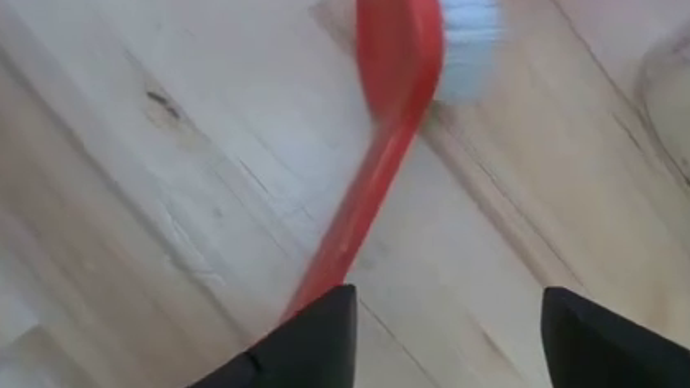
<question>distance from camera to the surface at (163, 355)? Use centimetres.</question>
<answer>Approximately 14.3 cm.</answer>
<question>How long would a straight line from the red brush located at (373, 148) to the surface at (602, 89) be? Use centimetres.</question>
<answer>About 8.7 cm.</answer>
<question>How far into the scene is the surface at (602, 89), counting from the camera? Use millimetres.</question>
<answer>Close to 176 mm.</answer>
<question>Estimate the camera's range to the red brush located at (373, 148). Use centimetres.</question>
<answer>Roughly 15.2 cm.</answer>
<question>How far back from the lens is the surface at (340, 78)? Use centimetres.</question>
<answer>The depth is 16.4 cm.</answer>
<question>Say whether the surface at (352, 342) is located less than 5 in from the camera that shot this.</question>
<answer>yes</answer>
